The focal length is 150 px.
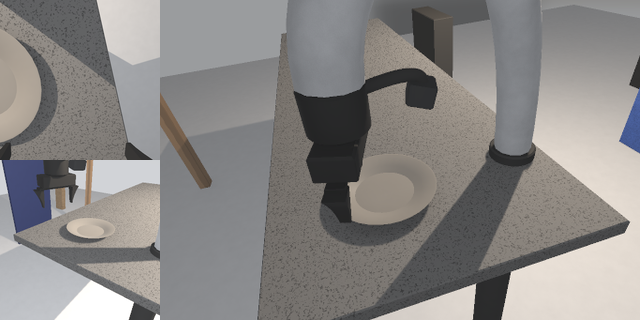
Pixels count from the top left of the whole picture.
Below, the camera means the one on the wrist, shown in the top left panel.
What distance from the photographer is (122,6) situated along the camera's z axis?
1094 mm

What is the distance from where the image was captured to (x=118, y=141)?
287 millimetres

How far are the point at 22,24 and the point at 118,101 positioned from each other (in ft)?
0.647

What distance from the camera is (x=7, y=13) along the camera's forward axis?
0.210 m

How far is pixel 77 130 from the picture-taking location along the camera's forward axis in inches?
10.69

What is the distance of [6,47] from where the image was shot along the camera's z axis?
209 mm

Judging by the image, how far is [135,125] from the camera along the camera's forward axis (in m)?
1.352

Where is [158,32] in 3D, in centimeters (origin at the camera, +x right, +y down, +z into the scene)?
(56.1, -34.7, 117.2)

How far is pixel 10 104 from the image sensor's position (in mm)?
240

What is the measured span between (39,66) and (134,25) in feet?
3.523

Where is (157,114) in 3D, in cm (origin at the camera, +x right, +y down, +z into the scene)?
(64.0, 29.1, 134.9)

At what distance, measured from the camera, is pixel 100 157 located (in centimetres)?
29.2

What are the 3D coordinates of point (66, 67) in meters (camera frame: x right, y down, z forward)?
(-0.021, -0.020, 0.241)

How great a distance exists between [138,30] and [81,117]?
1064 mm

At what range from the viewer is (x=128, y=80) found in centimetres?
124.0

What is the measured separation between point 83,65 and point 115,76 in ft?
3.322
